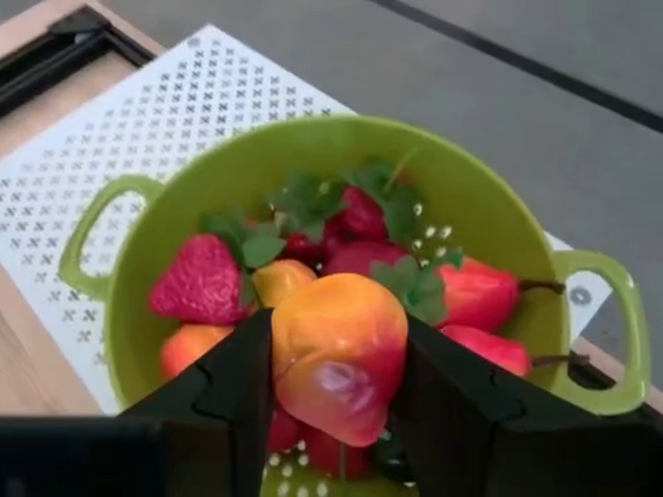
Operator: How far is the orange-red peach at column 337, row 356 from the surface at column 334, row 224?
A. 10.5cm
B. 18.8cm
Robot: A.
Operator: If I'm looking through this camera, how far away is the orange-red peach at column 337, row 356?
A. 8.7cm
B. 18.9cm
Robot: A.
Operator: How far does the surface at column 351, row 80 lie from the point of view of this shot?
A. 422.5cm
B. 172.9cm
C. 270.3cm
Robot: B.
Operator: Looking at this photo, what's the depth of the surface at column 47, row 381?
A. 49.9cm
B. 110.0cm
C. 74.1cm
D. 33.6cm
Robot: D.
